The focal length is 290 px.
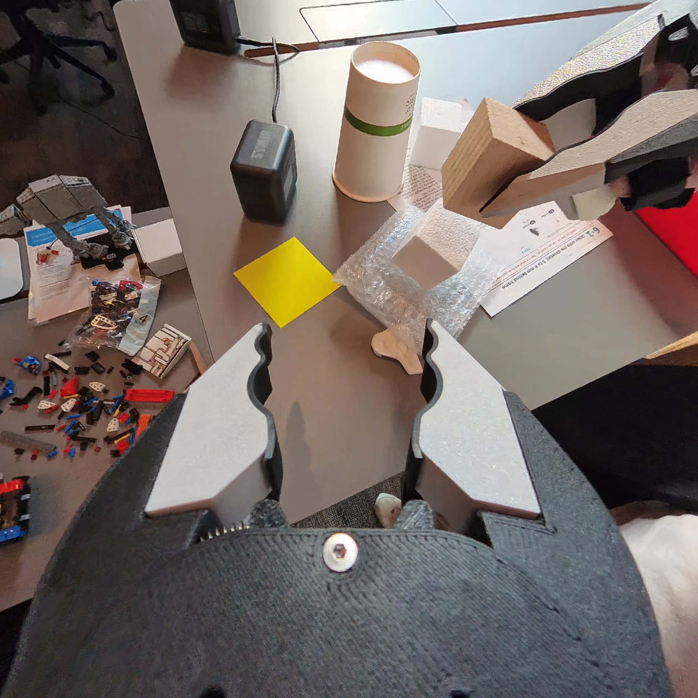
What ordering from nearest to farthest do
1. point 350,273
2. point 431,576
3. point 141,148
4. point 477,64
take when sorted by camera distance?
1. point 431,576
2. point 350,273
3. point 477,64
4. point 141,148

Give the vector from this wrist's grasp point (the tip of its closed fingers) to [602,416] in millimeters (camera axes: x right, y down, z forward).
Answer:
(453, 135, 370)

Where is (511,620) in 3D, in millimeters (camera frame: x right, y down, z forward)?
(24, 40, 43)

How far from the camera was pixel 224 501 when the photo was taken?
63mm

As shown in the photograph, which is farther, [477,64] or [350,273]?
[477,64]

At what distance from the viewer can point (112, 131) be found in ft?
5.672

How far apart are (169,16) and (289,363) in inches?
22.78

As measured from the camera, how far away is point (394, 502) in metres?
1.113

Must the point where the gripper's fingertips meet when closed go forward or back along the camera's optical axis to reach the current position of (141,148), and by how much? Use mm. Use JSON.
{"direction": "forward", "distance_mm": 1548}

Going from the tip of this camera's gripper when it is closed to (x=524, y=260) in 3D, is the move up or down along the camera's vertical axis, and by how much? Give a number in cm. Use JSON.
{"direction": "up", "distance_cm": 8.7}

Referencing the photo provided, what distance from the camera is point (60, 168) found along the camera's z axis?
159.6 cm

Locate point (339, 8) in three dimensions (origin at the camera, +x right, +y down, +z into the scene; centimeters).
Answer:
(-1.7, -56.8, 48.8)

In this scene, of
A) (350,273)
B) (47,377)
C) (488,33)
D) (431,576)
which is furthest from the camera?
(47,377)

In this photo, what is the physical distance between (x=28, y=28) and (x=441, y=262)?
2790mm

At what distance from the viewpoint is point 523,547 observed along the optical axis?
0.177ft

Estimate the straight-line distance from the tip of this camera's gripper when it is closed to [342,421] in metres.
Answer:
0.124

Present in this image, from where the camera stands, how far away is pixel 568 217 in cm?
20.1

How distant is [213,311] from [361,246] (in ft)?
0.548

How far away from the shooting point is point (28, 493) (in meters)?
0.505

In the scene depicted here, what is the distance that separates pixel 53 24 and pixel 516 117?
3546 millimetres

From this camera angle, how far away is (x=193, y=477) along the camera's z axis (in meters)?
0.066

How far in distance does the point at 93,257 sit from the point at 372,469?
80.7 cm

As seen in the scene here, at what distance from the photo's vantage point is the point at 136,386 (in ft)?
1.965

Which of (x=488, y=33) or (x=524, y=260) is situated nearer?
(x=524, y=260)

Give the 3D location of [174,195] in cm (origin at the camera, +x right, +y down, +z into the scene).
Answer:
(-19.0, -16.7, 31.9)

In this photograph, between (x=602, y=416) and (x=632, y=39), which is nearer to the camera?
(x=632, y=39)

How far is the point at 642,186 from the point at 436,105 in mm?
264
